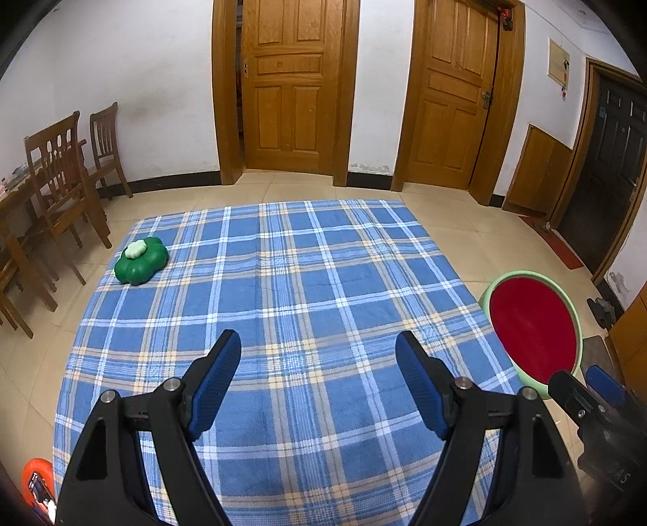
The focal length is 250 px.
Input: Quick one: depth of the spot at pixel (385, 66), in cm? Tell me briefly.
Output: The spot at pixel (385, 66) has a depth from the camera of 120.3 centimetres.
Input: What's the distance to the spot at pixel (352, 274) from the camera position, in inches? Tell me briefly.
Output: Measured from the camera, the spot at pixel (352, 274) is 12.8 inches away.
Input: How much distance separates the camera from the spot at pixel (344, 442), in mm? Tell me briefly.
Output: The spot at pixel (344, 442) sits 174 millimetres from the camera.
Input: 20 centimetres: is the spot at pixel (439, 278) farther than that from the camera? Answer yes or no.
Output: Yes.
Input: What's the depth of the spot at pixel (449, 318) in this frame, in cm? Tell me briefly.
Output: From where the picture was taken, the spot at pixel (449, 318) is about 27.3 centimetres away.
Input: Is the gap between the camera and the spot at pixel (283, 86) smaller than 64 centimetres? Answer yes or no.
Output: No.
